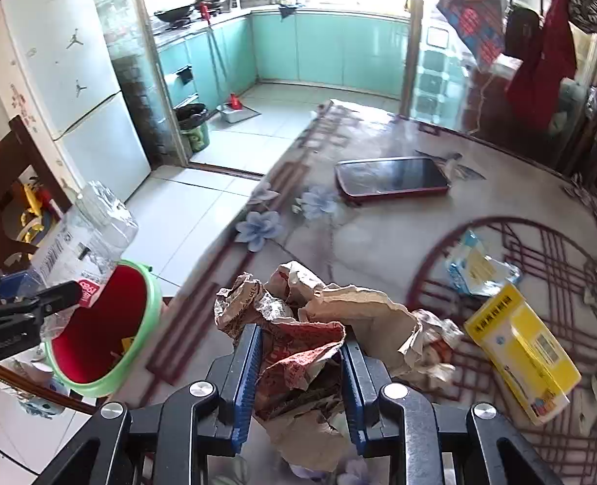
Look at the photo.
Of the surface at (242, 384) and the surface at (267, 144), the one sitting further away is the surface at (267, 144).
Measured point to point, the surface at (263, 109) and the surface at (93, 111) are 133 centimetres apart.
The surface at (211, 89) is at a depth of 199 centimetres.
